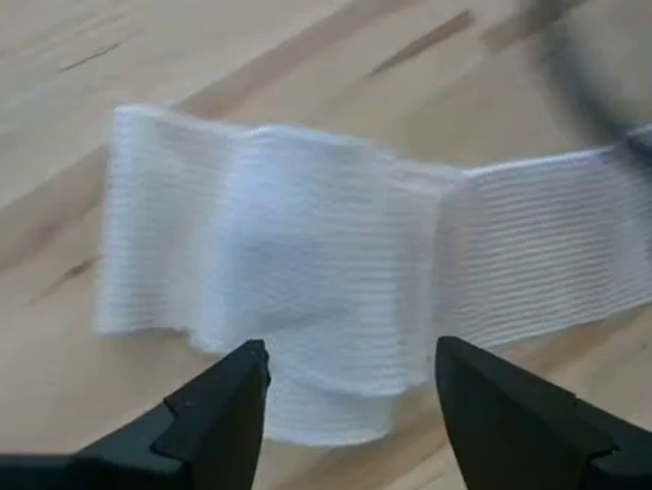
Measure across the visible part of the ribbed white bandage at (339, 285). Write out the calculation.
Physical size ≈ 21.7 cm
Opposite edges: (102, 264), (617, 311)
Size in pixels = sqrt((617 - 102)^2 + (311 - 264)^2) = 517 px
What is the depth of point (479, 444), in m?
0.084
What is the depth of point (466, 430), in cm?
8.9
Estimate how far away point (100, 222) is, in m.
0.170
